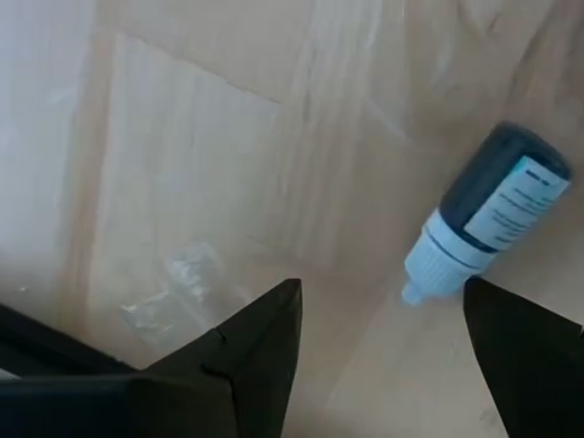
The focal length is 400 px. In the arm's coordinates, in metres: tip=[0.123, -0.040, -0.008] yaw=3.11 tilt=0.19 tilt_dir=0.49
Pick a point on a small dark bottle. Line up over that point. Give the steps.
Small dark bottle: pixel (489, 212)
Where the gripper would land: (383, 287)
Offset right in the image ≈ 0.023 m
Offset up in the image ≈ 0.029 m
Image right, in the arm's axes = (cos(yaw), sin(yaw)) = (cos(3.11), sin(3.11)) = (-1.000, 0.032)
Image up, in the arm's axes = (-sin(yaw), cos(yaw)) = (-0.032, -1.000)
Move = offset right * image right + offset up * image up = 0.023 * (-1.000, 0.032) + 0.029 * (-0.032, -1.000) = (-0.024, -0.028) m
Goal = tip + move = (0.123, -0.040) + (-0.024, -0.028) = (0.099, -0.068) m
Length of the move = sqrt((-0.024)^2 + (-0.028)^2) = 0.037 m
Lined up already (within 0.02 m)? 0.037 >= 0.02, so no
